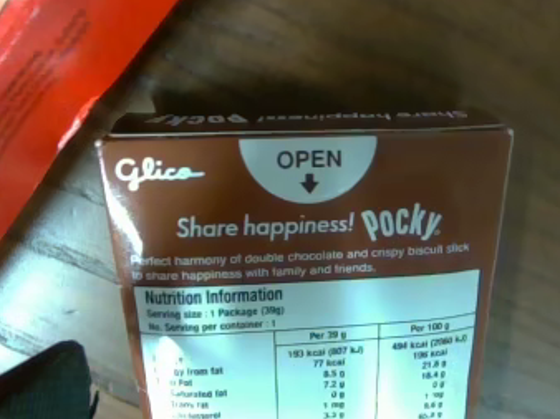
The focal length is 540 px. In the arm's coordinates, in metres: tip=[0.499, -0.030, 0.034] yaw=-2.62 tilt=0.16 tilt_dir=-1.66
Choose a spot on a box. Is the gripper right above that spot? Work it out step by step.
Box: at (304, 222)
Going straight down, the gripper lands at: (312, 335)
Offset right in the picture ≈ -0.002 m
Offset up in the picture ≈ 0.025 m
Picture right, in the arm's axes = (cos(yaw), sin(yaw)) = (cos(-2.62), sin(-2.62)) = (-0.867, -0.498)
Picture up, in the arm's axes = (-sin(yaw), cos(yaw)) = (0.498, -0.867)
Move = offset right * picture right + offset up * picture up = -0.002 * (-0.867, -0.498) + 0.025 * (0.498, -0.867) = (0.014, -0.021) m
Goal = tip + move = (0.499, -0.030) + (0.014, -0.021) = (0.513, -0.051) m
Distance to move = sqrt(0.014^2 + (-0.021)^2) = 0.025 m
Lined up (within 0.02 m)? 0.025 >= 0.02, so no
